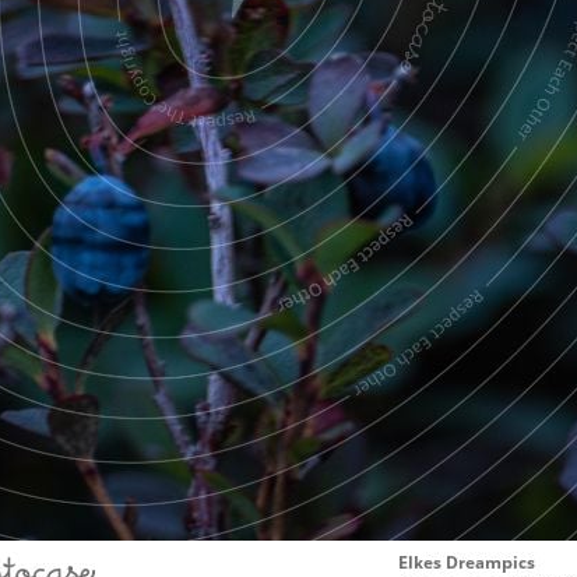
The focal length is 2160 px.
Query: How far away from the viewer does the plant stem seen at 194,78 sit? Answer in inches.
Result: 7.1 in
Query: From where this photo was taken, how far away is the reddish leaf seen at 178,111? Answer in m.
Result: 0.178 m
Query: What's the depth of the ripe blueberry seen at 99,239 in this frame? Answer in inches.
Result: 7.1 in
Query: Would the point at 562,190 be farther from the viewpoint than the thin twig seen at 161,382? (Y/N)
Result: Y
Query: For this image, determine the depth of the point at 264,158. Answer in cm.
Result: 17.6 cm
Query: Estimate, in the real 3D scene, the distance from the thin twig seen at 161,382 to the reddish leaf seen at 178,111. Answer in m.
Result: 0.023 m
